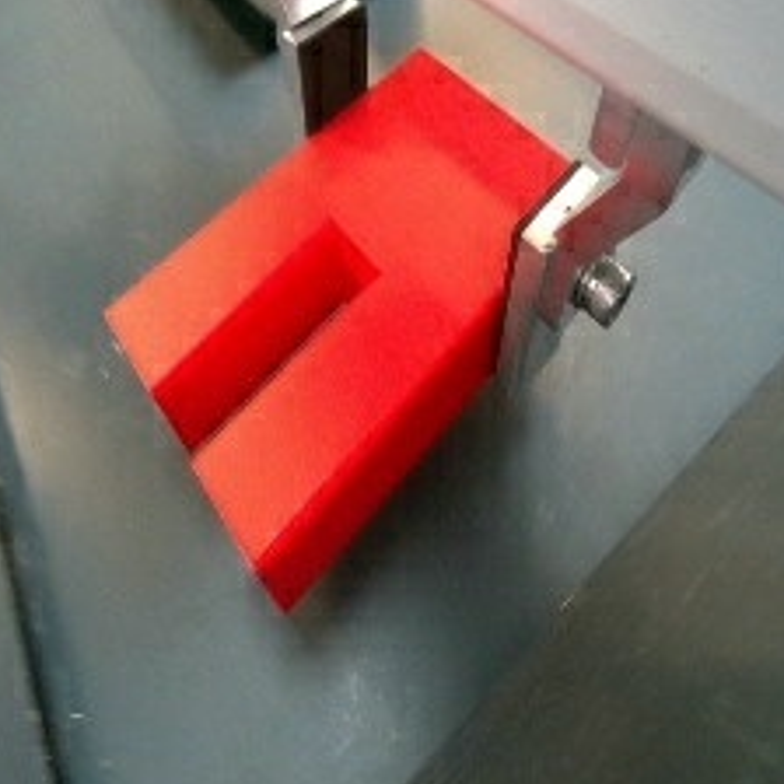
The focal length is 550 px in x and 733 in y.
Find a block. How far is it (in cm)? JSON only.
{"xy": [337, 383], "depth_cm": 11.8}
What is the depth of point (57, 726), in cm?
12.7
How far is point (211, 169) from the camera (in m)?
0.209
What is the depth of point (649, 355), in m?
0.161
